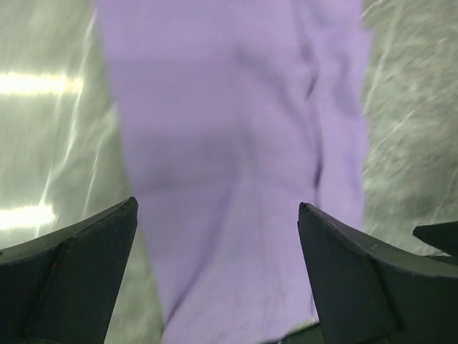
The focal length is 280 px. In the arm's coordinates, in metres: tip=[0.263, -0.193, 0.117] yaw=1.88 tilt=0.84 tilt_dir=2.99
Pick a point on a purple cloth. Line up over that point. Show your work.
Purple cloth: pixel (236, 92)
Going straight down, the gripper lands at: (166, 176)
Gap right in the picture: about 0.065 m
Gap up in the picture: about 0.076 m
Picture right, in the arm's axes = (cos(yaw), sin(yaw)) = (cos(1.88), sin(1.88)) = (-0.304, 0.953)
Picture up, in the arm's axes = (-sin(yaw), cos(yaw)) = (-0.953, -0.304)
Move = gap right * picture right + gap up * picture up = 0.065 * (-0.304, 0.953) + 0.076 * (-0.953, -0.304) = (-0.092, 0.039) m
New position = tip + move = (0.263, -0.193) + (-0.092, 0.039) = (0.171, -0.154) m
Distance to move = sqrt((-0.092)^2 + 0.039^2) = 0.100 m
Already lined up (within 0.02 m)? 0.100 >= 0.02, so no
